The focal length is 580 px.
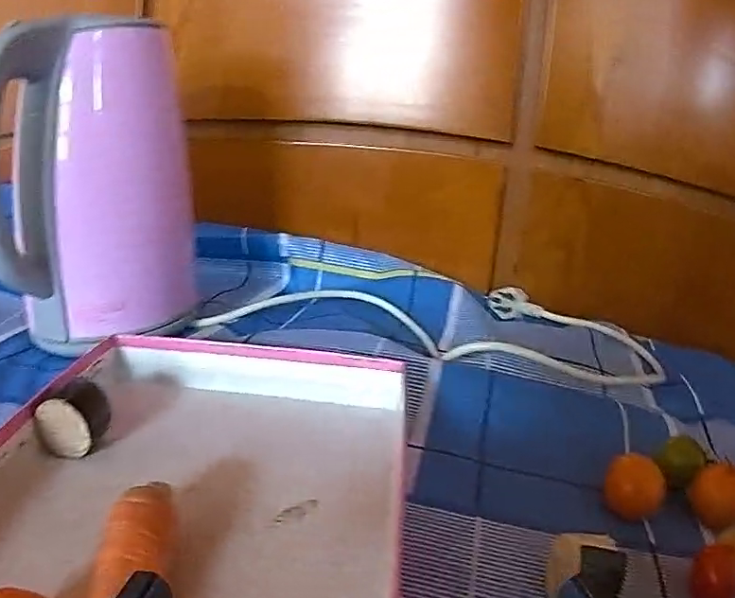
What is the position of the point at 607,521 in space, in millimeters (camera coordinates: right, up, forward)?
(126, -111, 267)

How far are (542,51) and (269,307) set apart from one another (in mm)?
345

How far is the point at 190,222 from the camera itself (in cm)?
43.5

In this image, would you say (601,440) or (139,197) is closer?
(601,440)

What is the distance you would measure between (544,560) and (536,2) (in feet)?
1.565

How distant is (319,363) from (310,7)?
0.373 m

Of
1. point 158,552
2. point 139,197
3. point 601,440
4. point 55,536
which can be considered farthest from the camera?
point 139,197

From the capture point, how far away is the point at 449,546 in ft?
0.781

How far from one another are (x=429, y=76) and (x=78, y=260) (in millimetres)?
349

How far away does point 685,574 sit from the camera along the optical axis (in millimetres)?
229

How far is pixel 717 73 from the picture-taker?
18.20 inches

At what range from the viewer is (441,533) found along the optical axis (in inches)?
9.67

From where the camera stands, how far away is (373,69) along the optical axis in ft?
1.726

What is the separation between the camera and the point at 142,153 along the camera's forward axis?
37.4cm

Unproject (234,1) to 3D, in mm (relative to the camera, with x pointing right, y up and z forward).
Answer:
(-130, 308, 524)

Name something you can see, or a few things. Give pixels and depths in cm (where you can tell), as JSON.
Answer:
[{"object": "carrot", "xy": [132, 546], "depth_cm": 17.6}, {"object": "pink-rimmed tray", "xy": [402, 518]}]

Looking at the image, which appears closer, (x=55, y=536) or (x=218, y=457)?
(x=55, y=536)

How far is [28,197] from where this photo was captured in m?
0.341
